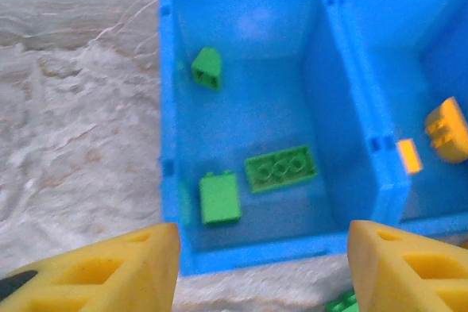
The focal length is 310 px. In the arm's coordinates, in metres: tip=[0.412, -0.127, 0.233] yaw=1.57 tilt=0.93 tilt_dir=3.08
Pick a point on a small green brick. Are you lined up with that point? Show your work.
Small green brick: at (219, 197)
Where the gripper would land, going straight down: (245, 265)
Error right in the image: about -0.023 m
Error up in the image: about 0.056 m
Image right, in the arm's axes = (cos(yaw), sin(yaw)) = (cos(1.57), sin(1.57)) = (0.001, 1.000)
Image up, in the arm's axes = (-sin(yaw), cos(yaw)) = (-1.000, 0.001)
Move = error right * image right + error up * image up = -0.023 * (0.001, 1.000) + 0.056 * (-1.000, 0.001) = (-0.056, -0.023) m
Goal = tip + move = (0.412, -0.127) + (-0.056, -0.023) = (0.356, -0.150) m
Distance to move = sqrt((-0.056)^2 + (-0.023)^2) = 0.061 m
Lined up (within 0.02 m)? 0.061 >= 0.02, so no
